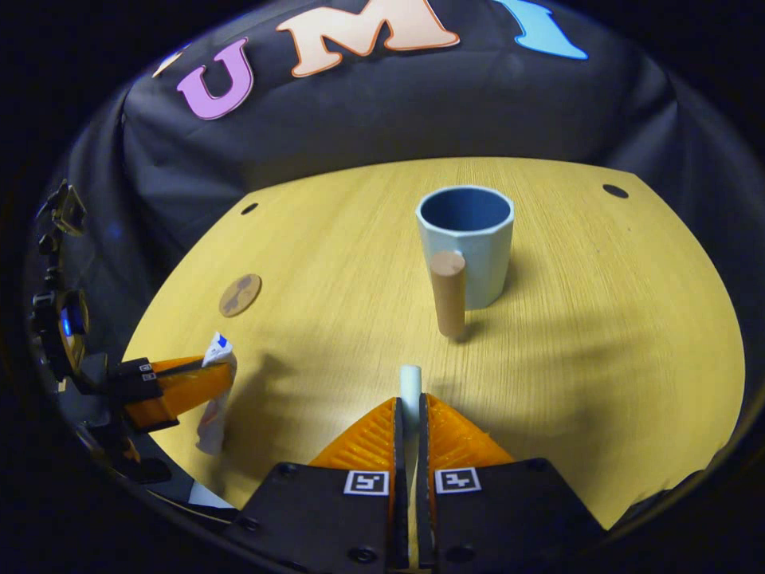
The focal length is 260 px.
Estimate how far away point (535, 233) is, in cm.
29.5
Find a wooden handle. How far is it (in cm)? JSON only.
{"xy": [445, 261], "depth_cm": 15.7}
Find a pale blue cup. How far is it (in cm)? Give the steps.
Location: (463, 214)
Edges: (423, 247), (509, 247)
Apparent size = 509 − 423 = 86 px
Real size ≈ 6.8 cm
Distance from the camera = focal length × real size ÷ apparent size = 260 × 6.8 ÷ 86 = 20.6 cm
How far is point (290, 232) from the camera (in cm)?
41.8
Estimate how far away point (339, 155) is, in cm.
52.7
